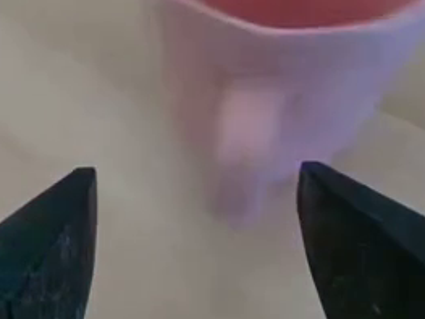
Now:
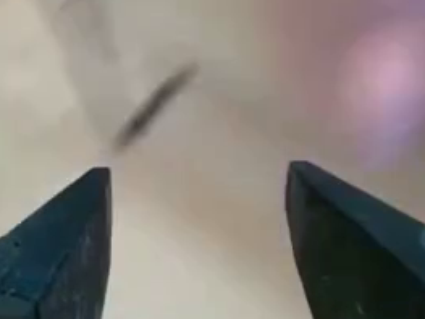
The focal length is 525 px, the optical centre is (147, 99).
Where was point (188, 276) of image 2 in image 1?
out of view
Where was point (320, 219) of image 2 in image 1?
on the gripper
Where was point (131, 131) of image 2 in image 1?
out of view
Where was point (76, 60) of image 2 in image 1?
out of view
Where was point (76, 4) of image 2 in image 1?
out of view
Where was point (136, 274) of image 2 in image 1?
out of view
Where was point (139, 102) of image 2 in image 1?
out of view
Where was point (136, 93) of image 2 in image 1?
out of view
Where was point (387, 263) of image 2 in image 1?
on the gripper
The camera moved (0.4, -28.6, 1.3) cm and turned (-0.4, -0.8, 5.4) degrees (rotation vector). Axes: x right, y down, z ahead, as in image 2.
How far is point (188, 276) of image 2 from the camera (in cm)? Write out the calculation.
Same point in image 1: out of view, so can't triangulate
Depth ~ 32.4 cm
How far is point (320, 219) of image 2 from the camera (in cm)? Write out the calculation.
Same point in image 1: it moves with the camera, so can't triangulate
Depth ~ 8.7 cm
